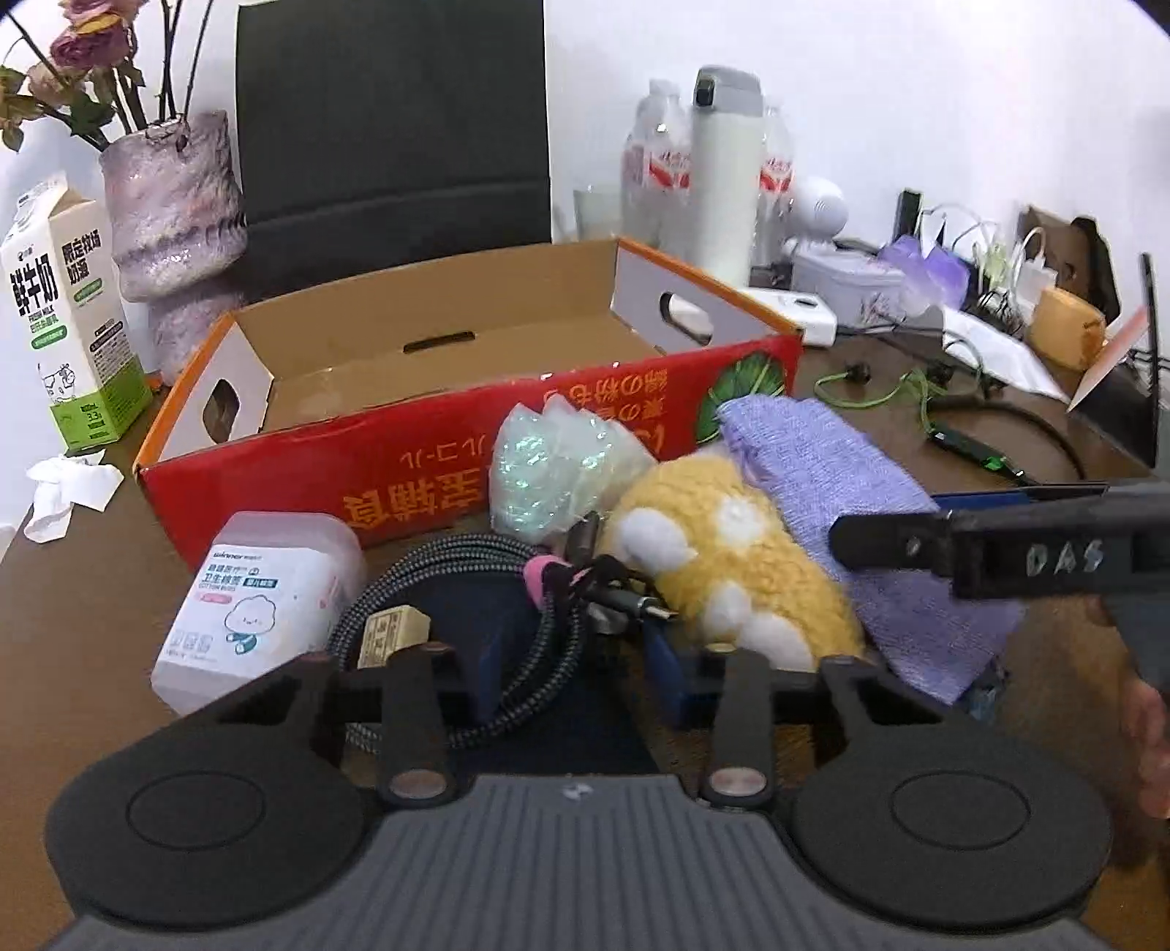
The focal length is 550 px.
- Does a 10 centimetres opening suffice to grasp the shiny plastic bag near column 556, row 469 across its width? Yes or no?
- yes
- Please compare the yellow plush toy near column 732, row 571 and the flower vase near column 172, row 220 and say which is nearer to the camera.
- the yellow plush toy
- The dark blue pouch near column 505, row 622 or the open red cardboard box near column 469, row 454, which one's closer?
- the dark blue pouch
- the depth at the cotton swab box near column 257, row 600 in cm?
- around 15.9 centimetres
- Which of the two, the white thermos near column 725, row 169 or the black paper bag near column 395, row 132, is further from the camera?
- the white thermos
